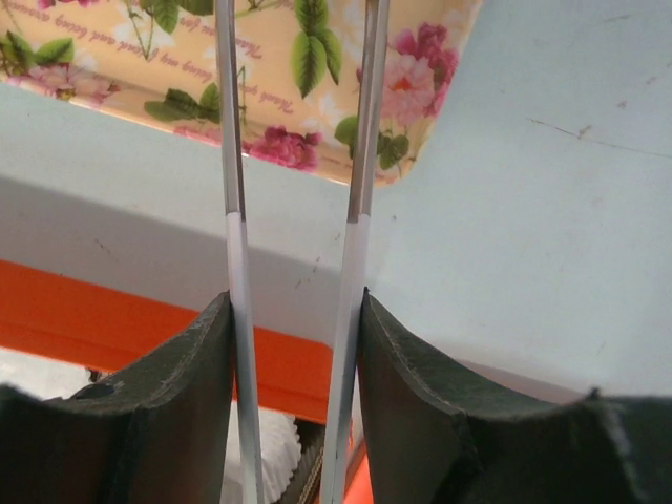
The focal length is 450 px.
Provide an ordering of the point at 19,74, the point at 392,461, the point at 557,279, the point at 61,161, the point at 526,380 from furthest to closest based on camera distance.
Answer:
1. the point at 526,380
2. the point at 557,279
3. the point at 61,161
4. the point at 19,74
5. the point at 392,461

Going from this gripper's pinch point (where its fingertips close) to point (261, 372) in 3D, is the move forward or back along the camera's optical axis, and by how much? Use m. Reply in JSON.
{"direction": "forward", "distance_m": 0.048}

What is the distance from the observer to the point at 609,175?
23.4cm

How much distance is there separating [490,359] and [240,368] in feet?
0.572

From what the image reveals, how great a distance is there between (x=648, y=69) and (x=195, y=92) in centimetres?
20.6

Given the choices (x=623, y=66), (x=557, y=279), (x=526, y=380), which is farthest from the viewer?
(x=526, y=380)

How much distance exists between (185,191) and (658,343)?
0.278 m

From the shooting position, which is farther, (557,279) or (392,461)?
(557,279)

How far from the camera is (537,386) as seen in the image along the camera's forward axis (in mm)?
273

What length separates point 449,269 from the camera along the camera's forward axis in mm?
239

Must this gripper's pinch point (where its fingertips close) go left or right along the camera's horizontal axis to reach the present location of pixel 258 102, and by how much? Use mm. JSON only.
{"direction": "left", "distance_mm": 21}

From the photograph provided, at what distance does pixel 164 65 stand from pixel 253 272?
0.333 ft

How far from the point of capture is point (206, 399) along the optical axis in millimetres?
86

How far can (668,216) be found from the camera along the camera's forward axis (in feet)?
0.809

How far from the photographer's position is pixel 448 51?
0.190 metres

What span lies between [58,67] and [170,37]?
0.159 ft

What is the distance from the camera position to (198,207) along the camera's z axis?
0.209 m

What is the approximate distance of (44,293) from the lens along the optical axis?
0.191 metres

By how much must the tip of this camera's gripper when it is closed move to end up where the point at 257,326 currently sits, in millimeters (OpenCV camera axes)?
(-28, 22, 85)

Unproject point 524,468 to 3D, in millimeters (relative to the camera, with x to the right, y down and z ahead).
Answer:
(18, 21, 45)

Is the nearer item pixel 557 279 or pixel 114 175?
pixel 114 175

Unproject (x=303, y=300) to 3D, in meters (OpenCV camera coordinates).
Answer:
(-0.017, 0.025, 0.233)

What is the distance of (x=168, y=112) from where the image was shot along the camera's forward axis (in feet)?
0.602

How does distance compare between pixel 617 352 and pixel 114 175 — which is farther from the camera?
pixel 617 352

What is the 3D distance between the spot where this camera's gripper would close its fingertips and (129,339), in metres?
0.083

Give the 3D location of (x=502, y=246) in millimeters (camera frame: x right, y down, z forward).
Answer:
(85, -3, 239)

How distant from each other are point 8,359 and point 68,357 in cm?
8.1
